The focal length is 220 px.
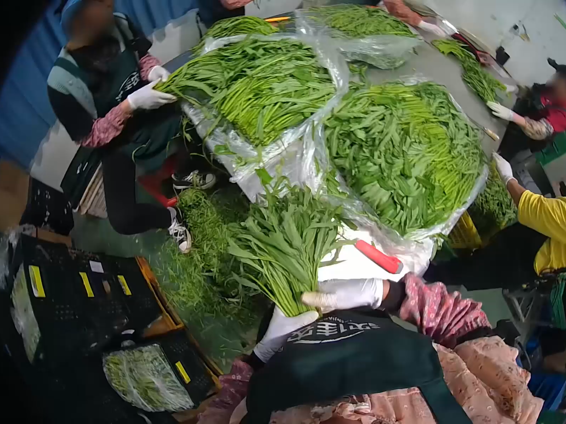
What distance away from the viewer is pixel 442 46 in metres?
0.736

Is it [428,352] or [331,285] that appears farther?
[331,285]

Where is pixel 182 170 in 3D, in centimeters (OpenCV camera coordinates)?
(-48.8, -19.6, 95.0)

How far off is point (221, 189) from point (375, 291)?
0.974 m

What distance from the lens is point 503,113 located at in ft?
1.821

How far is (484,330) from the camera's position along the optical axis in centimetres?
18.2

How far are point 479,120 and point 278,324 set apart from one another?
1.249 m

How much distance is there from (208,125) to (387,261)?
63.4cm

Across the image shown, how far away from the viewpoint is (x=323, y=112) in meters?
0.516

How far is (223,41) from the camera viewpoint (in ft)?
2.315

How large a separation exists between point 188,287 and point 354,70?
1.356 metres

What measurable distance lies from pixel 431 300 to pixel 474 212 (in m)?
0.863

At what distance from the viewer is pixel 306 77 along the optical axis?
0.537 metres

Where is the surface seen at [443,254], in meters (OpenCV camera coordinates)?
(0.894, 0.243, 0.959)

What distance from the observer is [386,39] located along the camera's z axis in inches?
22.76

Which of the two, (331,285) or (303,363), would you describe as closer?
(303,363)

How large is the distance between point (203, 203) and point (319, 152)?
2.511 feet

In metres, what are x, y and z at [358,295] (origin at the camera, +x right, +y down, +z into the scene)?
(0.112, 0.126, 0.297)

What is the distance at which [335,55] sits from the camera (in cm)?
51.7

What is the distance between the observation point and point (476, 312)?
8.72 inches
